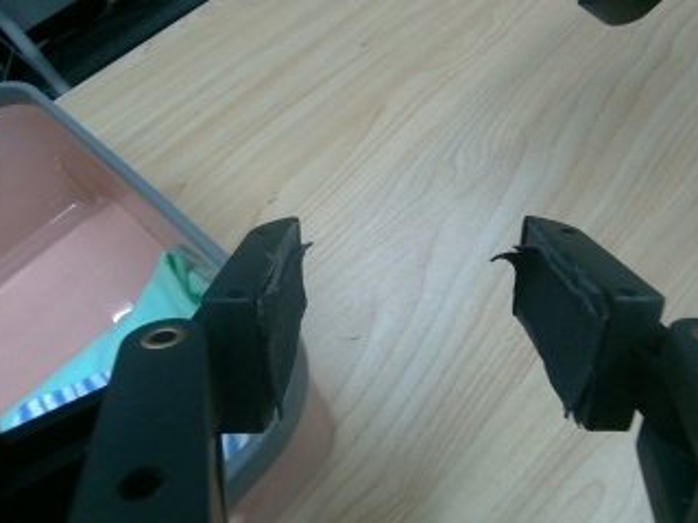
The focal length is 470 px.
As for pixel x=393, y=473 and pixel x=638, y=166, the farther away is pixel x=638, y=166.
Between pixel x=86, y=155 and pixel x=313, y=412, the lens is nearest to pixel x=313, y=412.
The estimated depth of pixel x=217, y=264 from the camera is 16.9cm.
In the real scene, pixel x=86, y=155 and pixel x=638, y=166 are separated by 30.9cm, point to point.
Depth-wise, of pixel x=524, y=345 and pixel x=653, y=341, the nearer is pixel x=653, y=341.
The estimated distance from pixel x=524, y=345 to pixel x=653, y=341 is 15.0cm.
